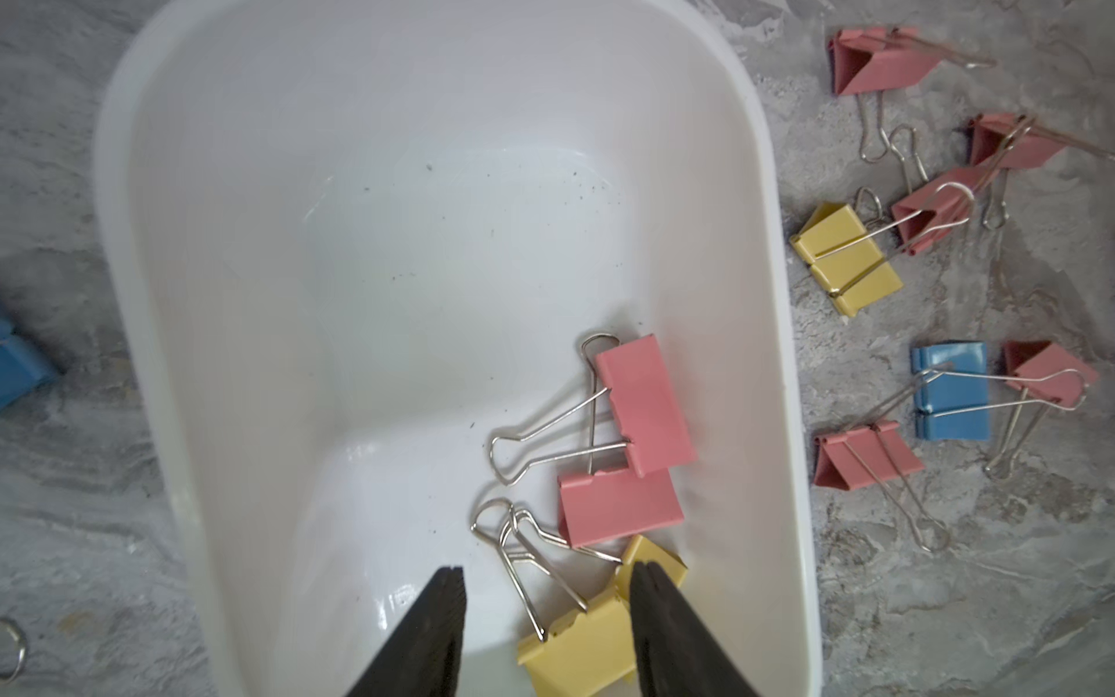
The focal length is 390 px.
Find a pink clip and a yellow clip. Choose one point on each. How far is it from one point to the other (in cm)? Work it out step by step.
Pink clip: at (613, 502), depth ≈ 15.8 cm
Yellow clip: at (834, 226), depth ≈ 18.0 cm
Offset across the image ≈ 15.4 cm
Depth offset = 18.0 - 15.8 = 2.2 cm
Straight-line distance = √(offset across the image² + depth offset²) = √(15.4² + 2.2²) = 15.6 cm
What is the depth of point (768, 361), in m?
0.117
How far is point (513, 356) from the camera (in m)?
0.158
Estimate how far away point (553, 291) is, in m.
0.161
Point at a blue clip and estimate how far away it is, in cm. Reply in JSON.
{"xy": [950, 393], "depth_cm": 21.1}
